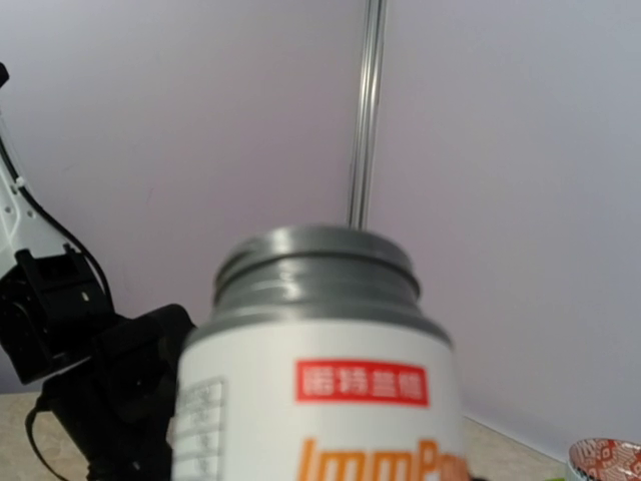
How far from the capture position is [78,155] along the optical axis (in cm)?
72.5

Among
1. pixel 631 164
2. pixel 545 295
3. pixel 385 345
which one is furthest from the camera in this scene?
pixel 545 295

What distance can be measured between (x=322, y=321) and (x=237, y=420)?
0.018m

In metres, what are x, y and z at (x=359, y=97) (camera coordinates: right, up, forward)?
(0.087, 0.287, 1.001)

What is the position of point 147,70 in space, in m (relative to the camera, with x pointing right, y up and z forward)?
(-0.265, 0.269, 0.763)

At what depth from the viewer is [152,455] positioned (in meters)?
0.335

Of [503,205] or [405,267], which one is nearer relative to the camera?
[405,267]

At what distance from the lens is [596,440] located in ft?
1.690

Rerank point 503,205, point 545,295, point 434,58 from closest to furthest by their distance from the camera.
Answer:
point 545,295 < point 503,205 < point 434,58

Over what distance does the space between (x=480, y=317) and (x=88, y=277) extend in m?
0.605

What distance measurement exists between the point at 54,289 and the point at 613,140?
25.53 inches

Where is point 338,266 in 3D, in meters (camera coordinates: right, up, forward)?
(0.004, -0.004, 0.084)

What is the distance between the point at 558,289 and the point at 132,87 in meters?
0.698

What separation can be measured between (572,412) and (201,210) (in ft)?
2.134

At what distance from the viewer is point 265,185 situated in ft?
3.001

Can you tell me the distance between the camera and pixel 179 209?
830mm

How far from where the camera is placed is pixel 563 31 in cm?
65.3

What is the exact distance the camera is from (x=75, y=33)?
692mm

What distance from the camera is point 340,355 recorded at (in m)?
0.069

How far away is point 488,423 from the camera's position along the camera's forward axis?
2.474 feet

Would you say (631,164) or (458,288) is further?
(458,288)

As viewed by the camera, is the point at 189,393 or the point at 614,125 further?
the point at 614,125

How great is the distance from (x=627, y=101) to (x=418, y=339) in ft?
2.179
